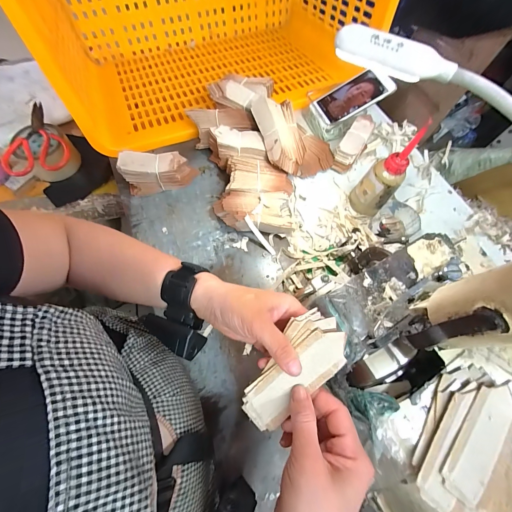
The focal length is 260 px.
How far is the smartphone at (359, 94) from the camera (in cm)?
52.7
